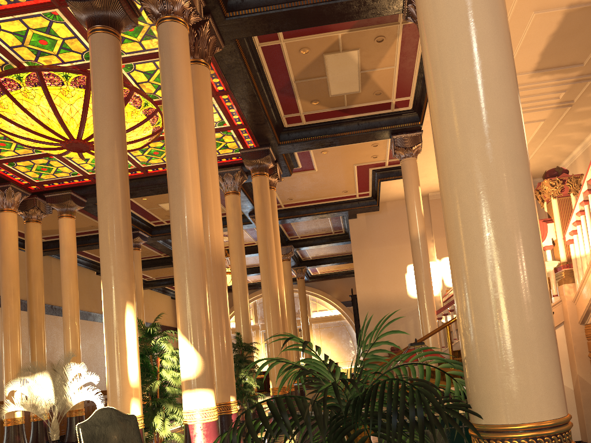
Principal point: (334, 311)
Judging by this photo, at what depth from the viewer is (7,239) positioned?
10758 millimetres

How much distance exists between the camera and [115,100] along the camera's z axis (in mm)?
5761

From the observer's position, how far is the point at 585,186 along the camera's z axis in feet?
17.4

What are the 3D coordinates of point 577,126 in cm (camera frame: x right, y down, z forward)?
(587, -451, 1228)

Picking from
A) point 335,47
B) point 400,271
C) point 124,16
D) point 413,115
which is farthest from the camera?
point 400,271

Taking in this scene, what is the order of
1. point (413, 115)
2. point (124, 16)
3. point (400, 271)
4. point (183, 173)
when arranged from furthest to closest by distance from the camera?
point (400, 271)
point (413, 115)
point (124, 16)
point (183, 173)

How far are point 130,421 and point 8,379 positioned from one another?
8.11 metres

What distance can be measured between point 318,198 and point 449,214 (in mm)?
13328

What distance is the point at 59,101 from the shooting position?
7893 mm

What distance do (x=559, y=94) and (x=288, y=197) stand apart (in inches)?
290

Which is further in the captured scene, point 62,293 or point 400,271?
point 400,271

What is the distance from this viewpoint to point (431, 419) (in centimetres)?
161

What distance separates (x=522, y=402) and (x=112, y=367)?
4738 mm

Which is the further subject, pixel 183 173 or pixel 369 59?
pixel 369 59

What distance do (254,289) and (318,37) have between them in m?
20.4

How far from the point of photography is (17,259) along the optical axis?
35.6 feet

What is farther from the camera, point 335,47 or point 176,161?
point 335,47

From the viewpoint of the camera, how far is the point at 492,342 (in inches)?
70.4

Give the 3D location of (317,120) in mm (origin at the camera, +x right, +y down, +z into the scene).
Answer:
(-418, -3883, 10217)

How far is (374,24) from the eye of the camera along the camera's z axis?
7.52 metres

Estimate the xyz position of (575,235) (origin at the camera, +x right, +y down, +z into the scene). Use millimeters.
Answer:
(2755, -872, 5770)

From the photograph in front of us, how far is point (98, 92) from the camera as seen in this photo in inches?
225

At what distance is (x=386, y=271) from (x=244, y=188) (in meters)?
5.49
